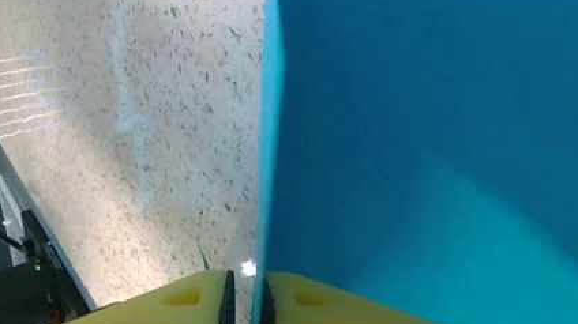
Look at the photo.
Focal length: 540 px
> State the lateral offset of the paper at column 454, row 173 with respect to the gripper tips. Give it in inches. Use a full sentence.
To line the gripper up with the paper at column 454, row 173, it needs to move 1.7 in to the right.
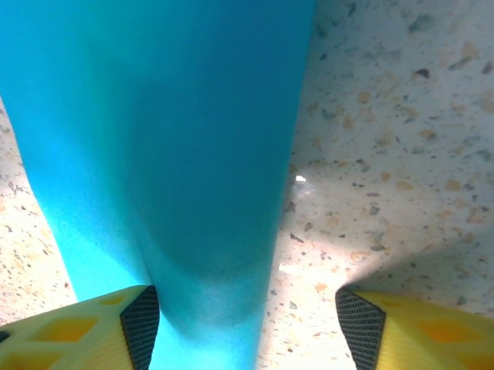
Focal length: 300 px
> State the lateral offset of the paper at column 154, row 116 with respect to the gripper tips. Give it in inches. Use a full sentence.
To line the gripper up with the paper at column 154, row 116, it needs to move 0.9 in to the left.
